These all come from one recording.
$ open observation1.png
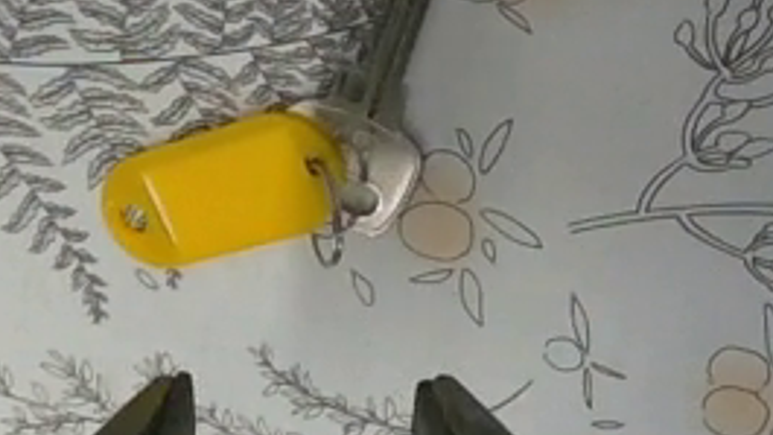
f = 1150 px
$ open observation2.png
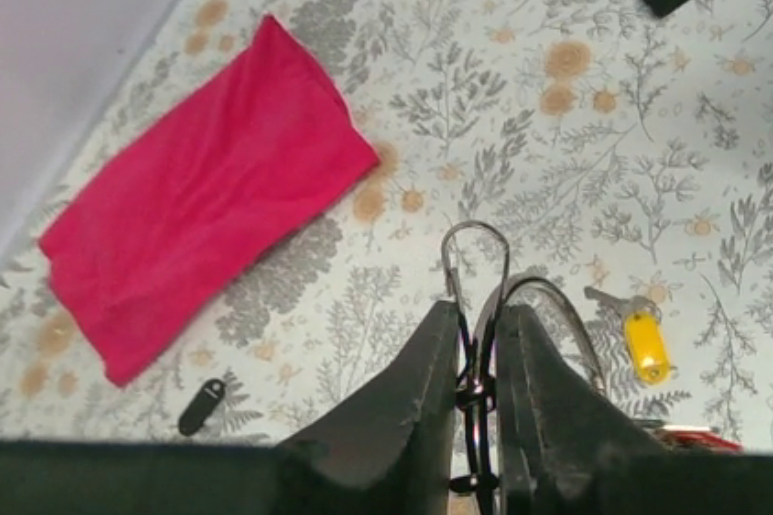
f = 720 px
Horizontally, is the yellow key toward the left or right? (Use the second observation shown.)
Right
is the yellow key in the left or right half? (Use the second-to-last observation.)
Left
